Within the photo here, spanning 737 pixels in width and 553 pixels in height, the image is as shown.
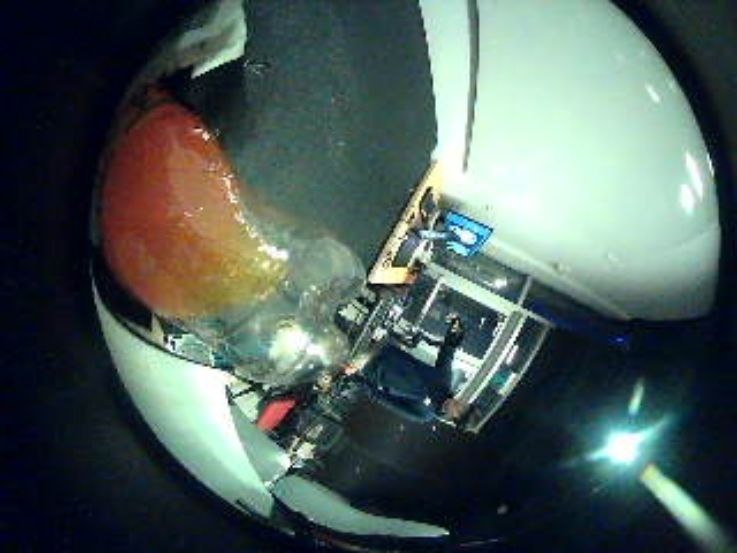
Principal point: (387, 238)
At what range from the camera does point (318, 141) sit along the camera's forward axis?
288mm

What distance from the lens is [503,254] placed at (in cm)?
181.8

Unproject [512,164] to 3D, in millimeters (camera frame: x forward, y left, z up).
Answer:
(744, -569, 353)

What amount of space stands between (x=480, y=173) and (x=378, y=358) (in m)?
1.674

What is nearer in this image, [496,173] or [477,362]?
[496,173]

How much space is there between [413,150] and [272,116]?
1.758 feet

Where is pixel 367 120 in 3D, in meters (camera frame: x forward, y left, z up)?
(0.372, 0.075, 0.275)

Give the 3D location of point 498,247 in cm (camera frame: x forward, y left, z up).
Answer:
(172.5, -107.3, -13.4)

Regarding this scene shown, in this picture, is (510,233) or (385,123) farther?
(510,233)

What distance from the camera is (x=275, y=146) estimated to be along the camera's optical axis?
21.9 centimetres

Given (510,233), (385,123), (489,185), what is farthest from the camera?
(510,233)

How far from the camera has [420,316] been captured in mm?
2111

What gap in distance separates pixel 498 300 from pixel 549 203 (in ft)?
4.741

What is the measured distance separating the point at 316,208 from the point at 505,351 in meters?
2.359

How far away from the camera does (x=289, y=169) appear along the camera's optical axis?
25.9cm

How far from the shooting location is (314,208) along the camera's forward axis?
34.4 centimetres

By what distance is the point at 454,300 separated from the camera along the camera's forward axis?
203.8 centimetres

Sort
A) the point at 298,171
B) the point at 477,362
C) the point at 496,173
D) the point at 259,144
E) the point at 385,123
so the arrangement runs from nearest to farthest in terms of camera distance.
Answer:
the point at 259,144
the point at 298,171
the point at 385,123
the point at 496,173
the point at 477,362

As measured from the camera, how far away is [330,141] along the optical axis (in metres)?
0.310

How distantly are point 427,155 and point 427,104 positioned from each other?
24.1cm

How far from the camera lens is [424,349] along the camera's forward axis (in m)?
1.821

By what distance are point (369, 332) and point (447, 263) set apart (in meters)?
1.509

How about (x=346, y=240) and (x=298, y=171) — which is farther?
(x=346, y=240)
